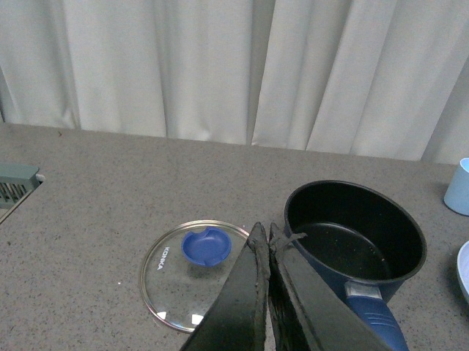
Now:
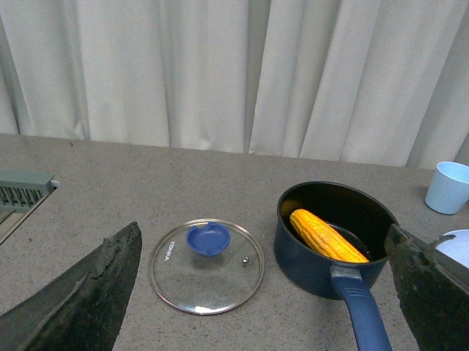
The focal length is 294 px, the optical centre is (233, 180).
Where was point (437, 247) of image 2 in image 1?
[458, 255]
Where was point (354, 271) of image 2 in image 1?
[373, 289]
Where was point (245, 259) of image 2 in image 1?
hidden
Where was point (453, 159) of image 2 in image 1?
out of view
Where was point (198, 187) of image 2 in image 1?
[197, 183]
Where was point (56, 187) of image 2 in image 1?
[41, 182]
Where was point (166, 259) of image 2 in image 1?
[160, 267]
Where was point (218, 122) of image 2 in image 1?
[218, 111]
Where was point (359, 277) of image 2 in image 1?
[379, 296]
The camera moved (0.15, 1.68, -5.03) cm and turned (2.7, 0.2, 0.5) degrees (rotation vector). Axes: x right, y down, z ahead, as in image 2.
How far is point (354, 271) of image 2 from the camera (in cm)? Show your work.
Match in image 1: (373, 289)
Lens distortion: small
Corrected for the turn = (373, 289) rotated by (-2.7, -0.2, -0.5) degrees = (375, 304)
Disparity in y = 304 − 271 = 33 px
Pixels from centre = 304 − 180 = 124 px
Depth = (focal length × move down − pixels from centre × move ahead) / disparity = (294 × 1.68 − 124 × (-5.03)) / 33 = (493.92 − (-623.72)) / 33 = 1117.64 / 33 = 33.9 cm
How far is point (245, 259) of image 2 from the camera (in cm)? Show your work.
Match in image 1: hidden, so can't triangulate
Depth by eye ≈ 43.5 cm
